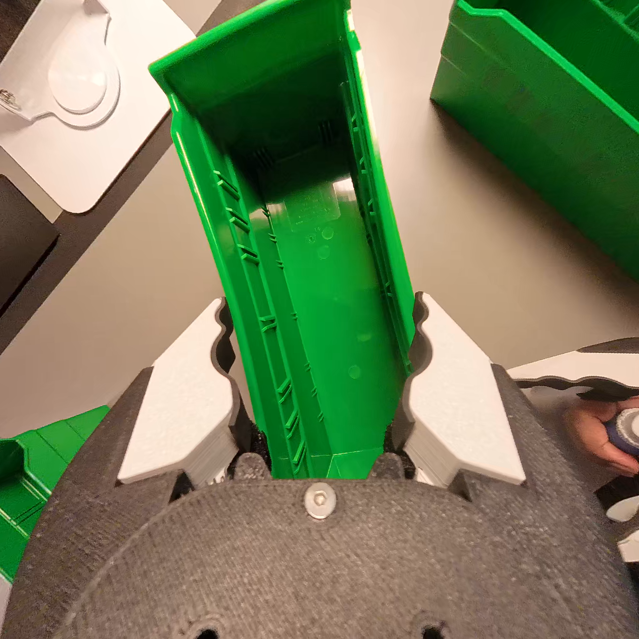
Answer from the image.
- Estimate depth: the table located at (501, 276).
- 26.3 cm.
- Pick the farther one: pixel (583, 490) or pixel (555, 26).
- Pixel (555, 26).
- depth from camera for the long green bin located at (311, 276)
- 23.2 cm.
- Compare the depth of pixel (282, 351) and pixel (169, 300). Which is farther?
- Pixel (169, 300).
